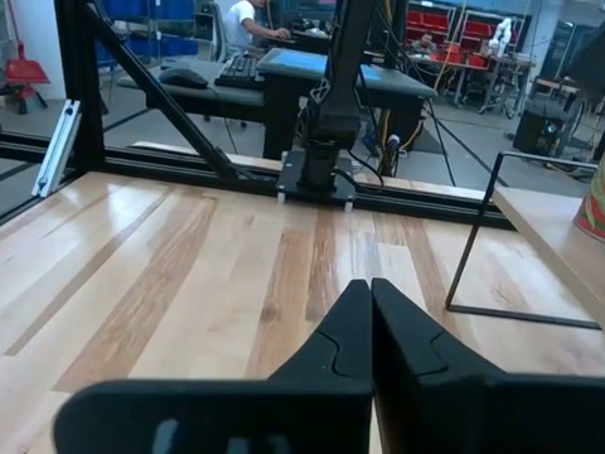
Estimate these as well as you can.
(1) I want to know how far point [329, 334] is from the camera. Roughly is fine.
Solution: ~7 centimetres
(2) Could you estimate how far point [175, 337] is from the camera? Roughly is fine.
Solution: ~37 centimetres
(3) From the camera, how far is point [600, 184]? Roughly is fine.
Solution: ~30 centimetres
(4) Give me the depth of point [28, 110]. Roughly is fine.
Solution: ~375 centimetres
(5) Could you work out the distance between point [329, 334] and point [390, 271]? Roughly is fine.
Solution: ~46 centimetres
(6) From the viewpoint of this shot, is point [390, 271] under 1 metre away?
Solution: yes
